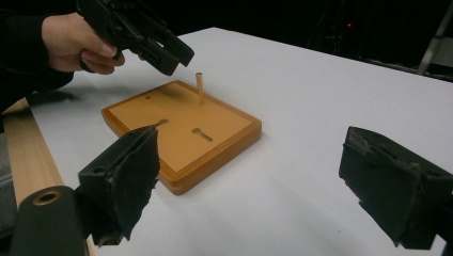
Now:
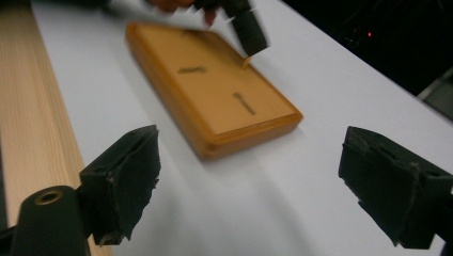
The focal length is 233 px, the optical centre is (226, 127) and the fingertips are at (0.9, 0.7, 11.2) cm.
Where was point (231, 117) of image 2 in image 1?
[190, 151]
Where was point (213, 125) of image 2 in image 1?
[173, 165]
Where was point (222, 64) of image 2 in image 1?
[182, 108]
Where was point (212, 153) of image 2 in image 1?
[176, 188]
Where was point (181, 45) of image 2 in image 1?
[146, 106]
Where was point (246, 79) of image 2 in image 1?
[204, 111]
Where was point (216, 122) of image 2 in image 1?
[176, 161]
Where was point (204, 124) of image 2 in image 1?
[166, 167]
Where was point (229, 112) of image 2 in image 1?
[188, 148]
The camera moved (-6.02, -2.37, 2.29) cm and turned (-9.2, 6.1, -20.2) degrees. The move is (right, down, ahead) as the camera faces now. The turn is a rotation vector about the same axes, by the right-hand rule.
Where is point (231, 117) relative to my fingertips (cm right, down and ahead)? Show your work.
Match in image 1: (190, 151)
Lens distortion: small
Corrected for the turn = (190, 151) rotated by (9.2, -6.1, 20.2) degrees = (165, 96)
Parallax in x = 165 − 231 = -66 px
Pixels from centre = 165 − 226 = -61 px
Depth = (focal length × move right − pixels from centre × move ahead) / parallax = (233 × (-6.02) − (-61) × 2.29) / (-66) = (-1402.66 − (-139.69)) / (-66) = -1262.97 / (-66) = 19.1 cm
Right of the camera = (x − centre x) × depth / focal length = (231 − 226) × 19.1 / 233 = 0.4 cm
Down from the camera = (y − centre y) × depth / focal length = (117 − 127) × 19.1 / 233 = -0.8 cm
Offset = (right, down, depth) − fingertips = (0.4, -0.8, 19.1) − (0.9, 0.7, 11.2) = (-0.5, -1.5, 7.9) cm
Is that point where the fingertips would close? no
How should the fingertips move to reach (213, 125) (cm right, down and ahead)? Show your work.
Match in image 1: (173, 165)
Lens distortion: small
Corrected for the turn = (173, 165) rotated by (9.2, -6.1, 20.2) degrees = (143, 103)
Parallax in x = 143 − 213 = -70 px
Pixels from centre = 143 − 226 = -83 px
Depth = (focal length × move right − pixels from centre × move ahead) / parallax = (233 × (-6.02) − (-83) × 2.29) / (-70) = (-1402.66 − (-190.07)) / (-70) = -1212.59 / (-70) = 17.3 cm
Right of the camera = (x − centre x) × depth / focal length = (213 − 226) × 17.3 / 233 = -1.0 cm
Down from the camera = (y − centre y) × depth / focal length = (125 − 127) × 17.3 / 233 = -0.1 cm
Offset = (right, down, depth) − fingertips = (-1.0, -0.1, 17.3) − (0.9, 0.7, 11.2) = (-1.9, -0.8, 6.1) cm
Is that point where the fingertips would close? no
